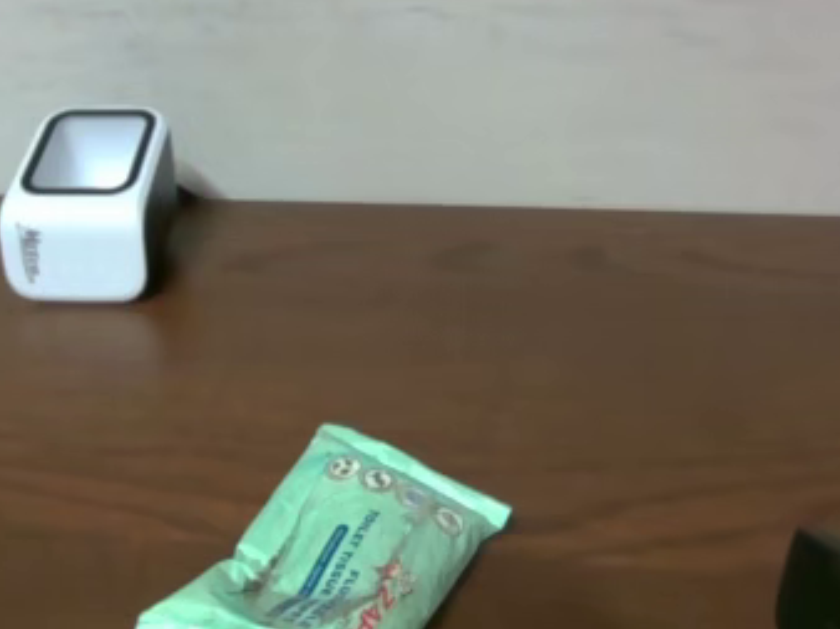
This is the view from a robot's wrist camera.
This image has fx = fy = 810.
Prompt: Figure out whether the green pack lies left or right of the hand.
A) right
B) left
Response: B

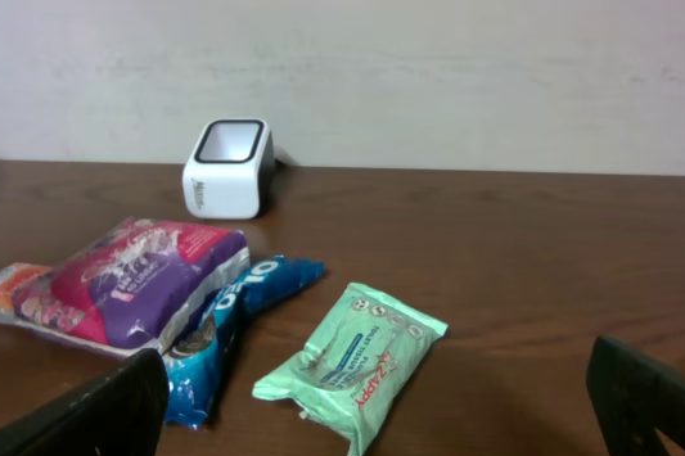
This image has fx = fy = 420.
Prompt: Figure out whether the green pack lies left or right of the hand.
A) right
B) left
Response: B

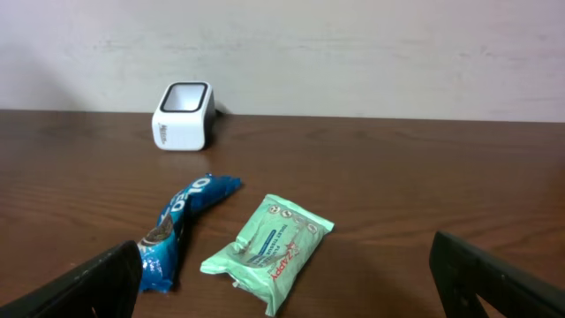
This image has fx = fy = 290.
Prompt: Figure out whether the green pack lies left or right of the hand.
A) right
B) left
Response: B

